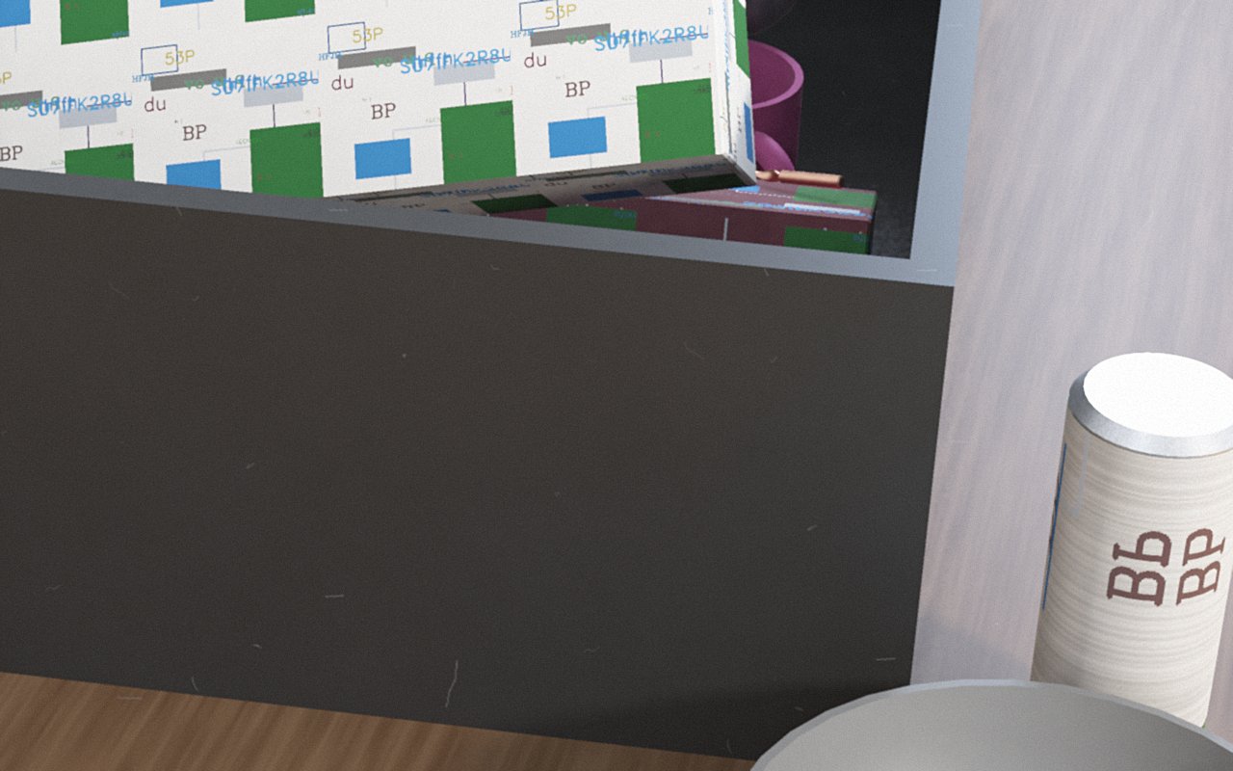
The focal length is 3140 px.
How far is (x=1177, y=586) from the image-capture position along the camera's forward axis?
2.909 feet

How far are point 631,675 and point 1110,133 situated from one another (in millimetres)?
481

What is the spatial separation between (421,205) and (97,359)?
0.524 feet

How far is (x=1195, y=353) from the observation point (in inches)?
46.19

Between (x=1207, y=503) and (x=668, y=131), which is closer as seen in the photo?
(x=1207, y=503)

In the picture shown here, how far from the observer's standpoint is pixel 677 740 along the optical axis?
0.950m

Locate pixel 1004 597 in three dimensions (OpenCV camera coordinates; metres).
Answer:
(0.127, 0.069, 1.031)

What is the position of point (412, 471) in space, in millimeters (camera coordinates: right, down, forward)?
(-59, 25, 914)

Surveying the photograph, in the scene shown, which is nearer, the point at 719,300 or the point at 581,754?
the point at 719,300

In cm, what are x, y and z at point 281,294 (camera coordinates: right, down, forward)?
(-9.5, -2.6, 88.9)

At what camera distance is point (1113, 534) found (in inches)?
34.70

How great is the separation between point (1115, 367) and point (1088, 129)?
1.484 ft

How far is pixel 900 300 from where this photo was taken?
863 millimetres

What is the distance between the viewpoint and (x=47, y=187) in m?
0.886

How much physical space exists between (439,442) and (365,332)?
0.041 metres

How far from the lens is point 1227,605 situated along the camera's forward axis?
103.2 centimetres

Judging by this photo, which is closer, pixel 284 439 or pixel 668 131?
pixel 284 439

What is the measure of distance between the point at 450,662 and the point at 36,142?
9.23 inches

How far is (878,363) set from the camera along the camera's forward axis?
2.867 ft

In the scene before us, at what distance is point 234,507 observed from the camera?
3.048ft

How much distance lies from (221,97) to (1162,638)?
1.160 feet
